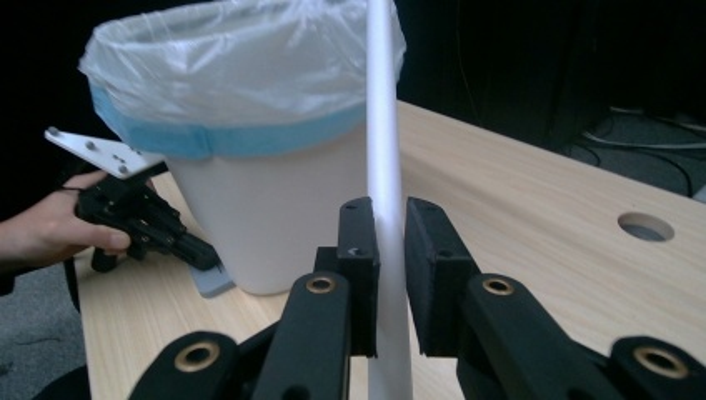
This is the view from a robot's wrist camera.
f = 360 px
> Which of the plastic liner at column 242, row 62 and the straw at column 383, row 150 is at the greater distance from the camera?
The plastic liner.
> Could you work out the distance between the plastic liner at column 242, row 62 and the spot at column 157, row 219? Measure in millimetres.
~228 millimetres.
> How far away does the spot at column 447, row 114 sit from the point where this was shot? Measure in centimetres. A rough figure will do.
~176 centimetres.
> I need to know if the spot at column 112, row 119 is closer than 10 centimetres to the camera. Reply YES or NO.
NO.
